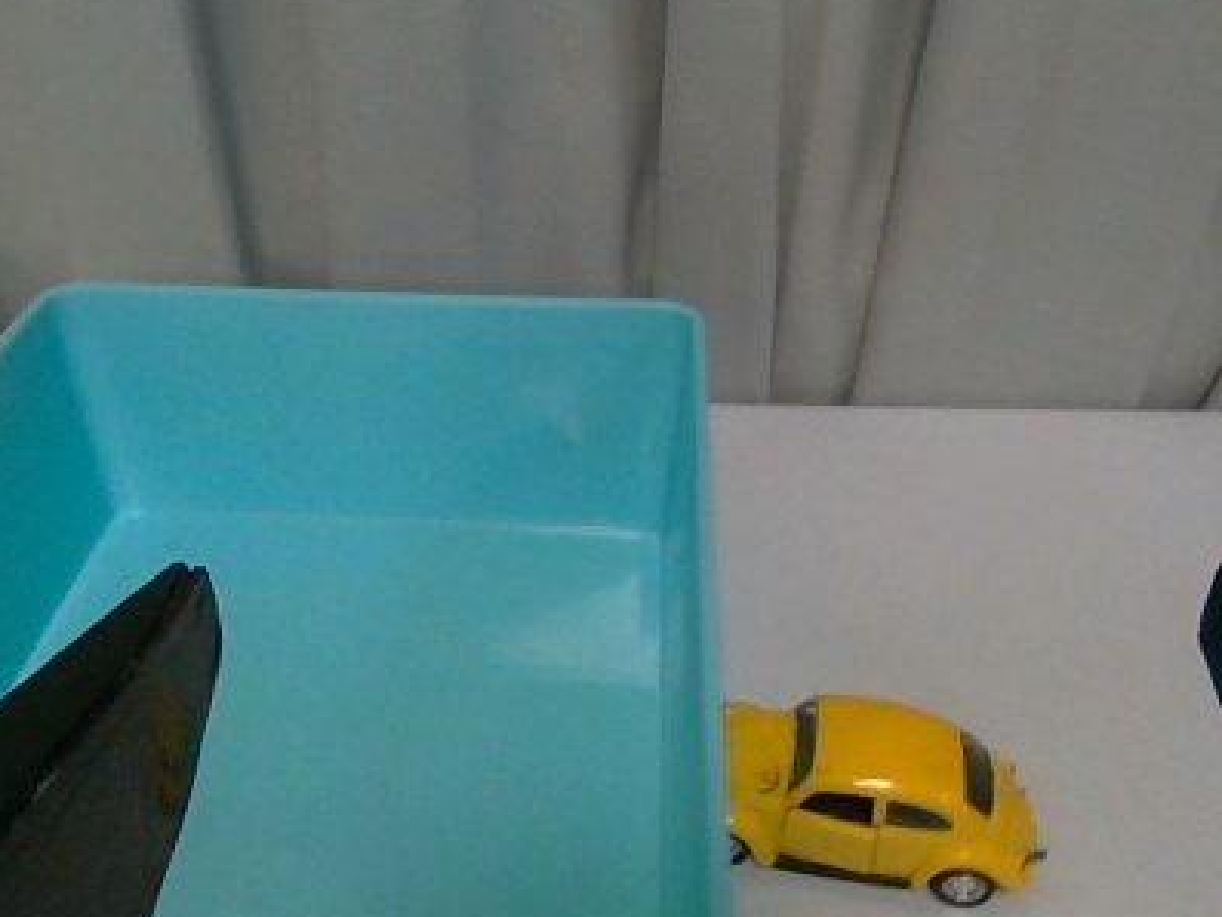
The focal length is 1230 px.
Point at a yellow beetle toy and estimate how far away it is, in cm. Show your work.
Location: (875, 795)
Edge pixels: (866, 878), (901, 706)
Apparent size = sqrt((901 - 866)^2 + (878 - 706)^2) = 176 px
Real size: about 5.0 cm
Depth = focal length * real size / apparent size = 1230 * 5.0 / 176 = 34.9 cm
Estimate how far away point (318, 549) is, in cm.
46.7
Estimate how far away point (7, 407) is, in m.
0.41
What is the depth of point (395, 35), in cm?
45.5
